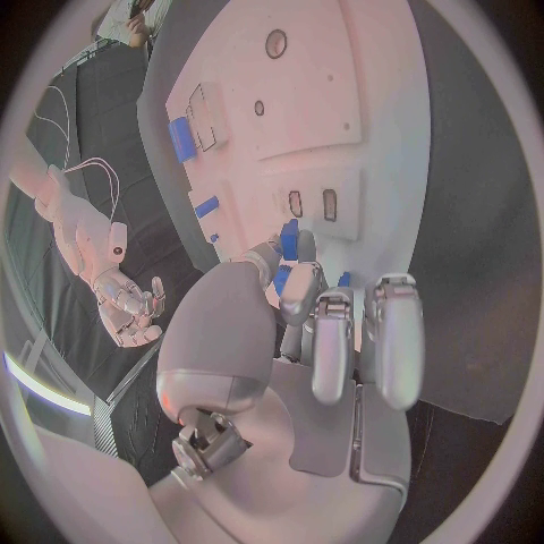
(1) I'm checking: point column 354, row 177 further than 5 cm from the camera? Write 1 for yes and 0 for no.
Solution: 1
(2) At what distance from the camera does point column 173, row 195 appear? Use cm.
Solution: Estimated at 41.2 cm.
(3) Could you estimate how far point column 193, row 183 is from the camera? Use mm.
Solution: Close to 281 mm.
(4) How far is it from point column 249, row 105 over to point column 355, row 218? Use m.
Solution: About 0.135 m, straight-line.
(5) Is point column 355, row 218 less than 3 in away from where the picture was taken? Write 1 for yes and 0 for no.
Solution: 0
